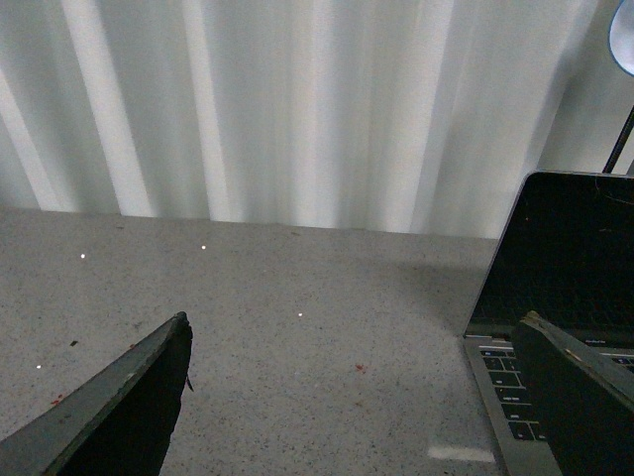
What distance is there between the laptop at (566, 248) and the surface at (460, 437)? I get 20.0 cm.
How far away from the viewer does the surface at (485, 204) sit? Roughly 63.5 cm from the viewpoint.
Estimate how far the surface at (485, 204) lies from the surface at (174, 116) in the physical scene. I'd say 50.6 cm.
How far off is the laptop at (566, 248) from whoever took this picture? Estimated at 36.9 cm.
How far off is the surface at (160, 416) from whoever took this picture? Around 8.3 cm.
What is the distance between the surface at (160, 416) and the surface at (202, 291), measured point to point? I get 43.6 cm.
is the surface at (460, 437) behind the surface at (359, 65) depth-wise Nope.
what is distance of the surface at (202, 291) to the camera 50.3 cm, roughly.
